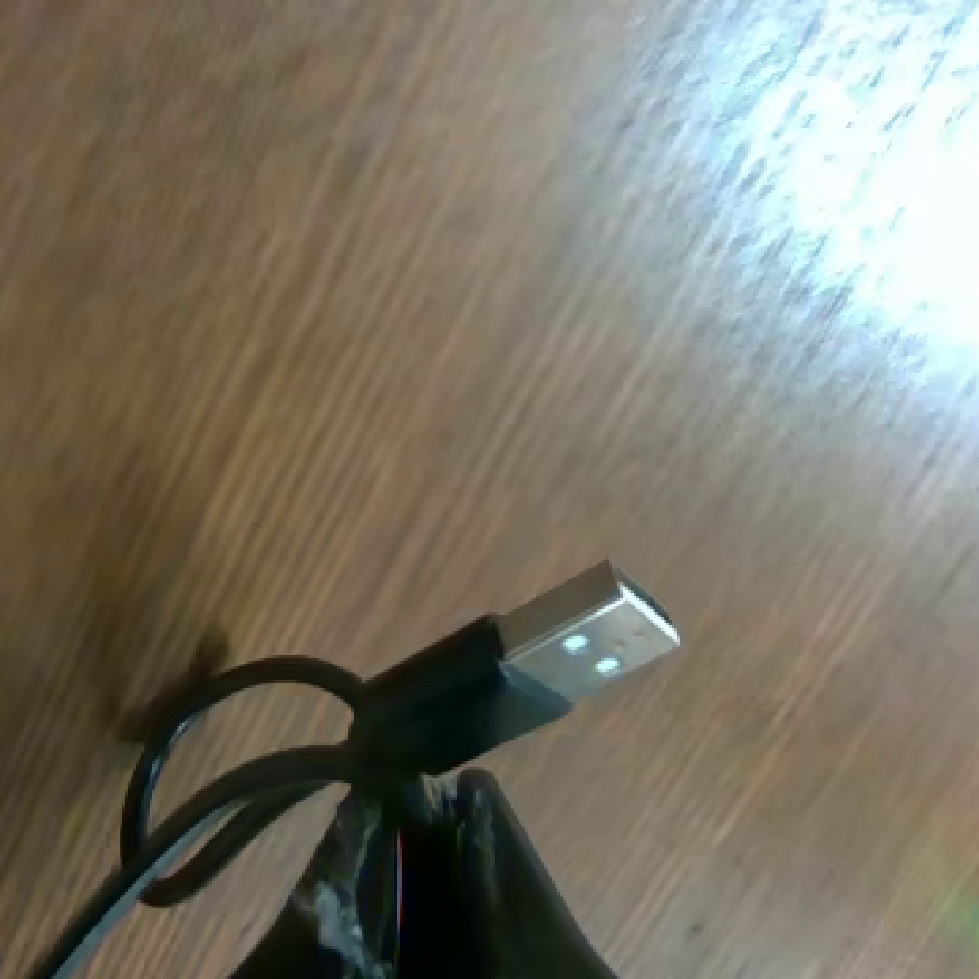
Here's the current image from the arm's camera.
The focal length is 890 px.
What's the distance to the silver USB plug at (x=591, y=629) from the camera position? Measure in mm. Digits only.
83
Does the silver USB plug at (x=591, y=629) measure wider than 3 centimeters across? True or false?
False
